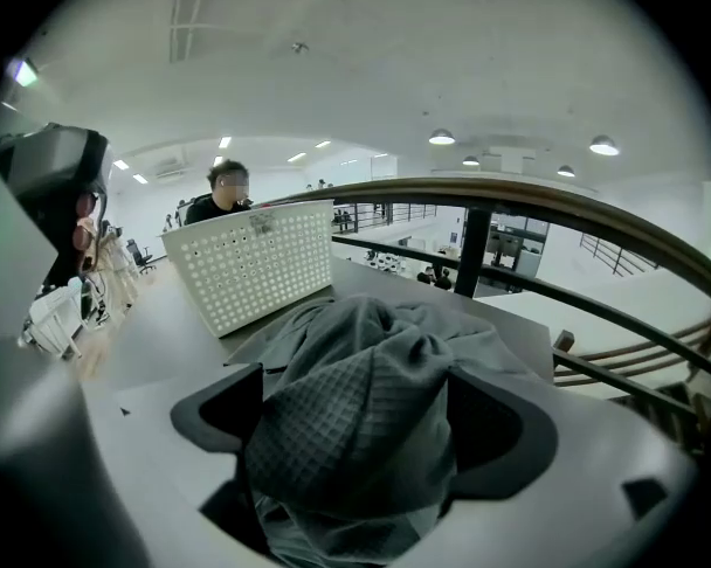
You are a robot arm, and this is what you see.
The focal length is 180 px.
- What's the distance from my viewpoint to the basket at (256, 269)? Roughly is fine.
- 0.29 m
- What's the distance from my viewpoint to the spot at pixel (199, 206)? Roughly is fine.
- 0.76 m
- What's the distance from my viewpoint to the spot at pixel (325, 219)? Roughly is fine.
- 0.37 m
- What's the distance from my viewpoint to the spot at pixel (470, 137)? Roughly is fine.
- 3.74 m
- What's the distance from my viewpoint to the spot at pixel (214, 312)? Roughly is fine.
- 0.26 m
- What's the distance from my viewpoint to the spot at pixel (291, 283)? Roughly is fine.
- 0.36 m
